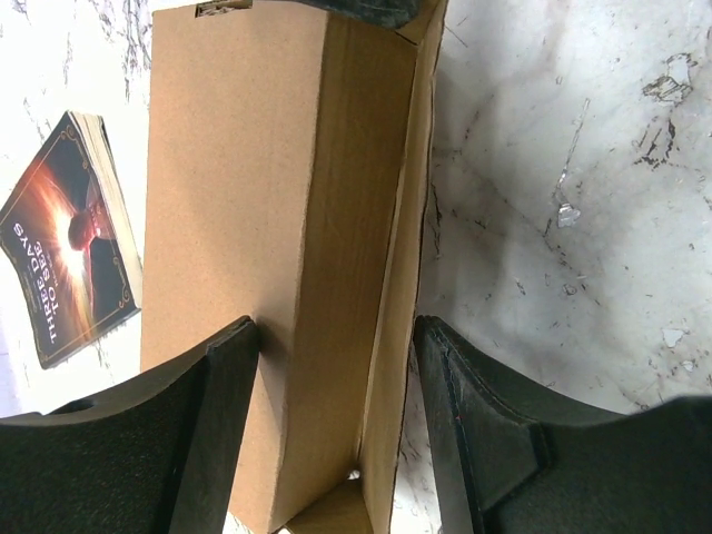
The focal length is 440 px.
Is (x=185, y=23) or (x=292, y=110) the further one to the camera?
(x=185, y=23)

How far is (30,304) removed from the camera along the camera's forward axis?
0.41 meters

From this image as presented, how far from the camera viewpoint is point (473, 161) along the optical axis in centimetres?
15.0

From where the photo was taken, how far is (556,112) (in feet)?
0.43

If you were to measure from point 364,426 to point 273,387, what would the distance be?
4.8cm

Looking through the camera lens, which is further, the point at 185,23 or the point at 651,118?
the point at 185,23

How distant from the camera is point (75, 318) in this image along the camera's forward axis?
1.136 feet

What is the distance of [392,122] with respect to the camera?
0.14 metres

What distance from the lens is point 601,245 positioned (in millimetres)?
129

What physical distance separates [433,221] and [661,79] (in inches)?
3.06

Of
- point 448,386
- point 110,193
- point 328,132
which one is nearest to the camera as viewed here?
point 448,386

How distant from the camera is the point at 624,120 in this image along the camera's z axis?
0.12 metres

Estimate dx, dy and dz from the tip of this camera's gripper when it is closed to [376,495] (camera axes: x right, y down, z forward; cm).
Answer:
(1.3, 6.1, 0.6)

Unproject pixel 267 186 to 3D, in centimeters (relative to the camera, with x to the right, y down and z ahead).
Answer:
(-2.8, -2.7, 13.4)

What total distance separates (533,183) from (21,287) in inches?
18.53

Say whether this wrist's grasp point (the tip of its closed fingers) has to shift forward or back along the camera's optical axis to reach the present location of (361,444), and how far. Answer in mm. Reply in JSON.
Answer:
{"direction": "forward", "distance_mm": 26}

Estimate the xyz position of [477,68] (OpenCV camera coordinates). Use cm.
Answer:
(4.0, -6.9, 14.6)

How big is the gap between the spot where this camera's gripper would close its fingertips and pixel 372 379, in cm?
3.2

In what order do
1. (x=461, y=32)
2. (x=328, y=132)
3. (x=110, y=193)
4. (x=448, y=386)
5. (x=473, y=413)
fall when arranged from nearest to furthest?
(x=473, y=413)
(x=448, y=386)
(x=328, y=132)
(x=461, y=32)
(x=110, y=193)

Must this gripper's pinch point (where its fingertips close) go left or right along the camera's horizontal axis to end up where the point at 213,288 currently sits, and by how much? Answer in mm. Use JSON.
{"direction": "left", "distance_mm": 45}

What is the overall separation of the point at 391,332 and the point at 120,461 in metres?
0.10

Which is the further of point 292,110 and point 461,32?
point 461,32

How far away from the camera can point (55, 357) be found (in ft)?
1.26

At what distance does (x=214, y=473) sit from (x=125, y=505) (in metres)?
0.04

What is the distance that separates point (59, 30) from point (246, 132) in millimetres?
321

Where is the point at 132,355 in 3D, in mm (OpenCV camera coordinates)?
(-164, 60, 313)

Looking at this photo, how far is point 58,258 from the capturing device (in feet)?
1.15
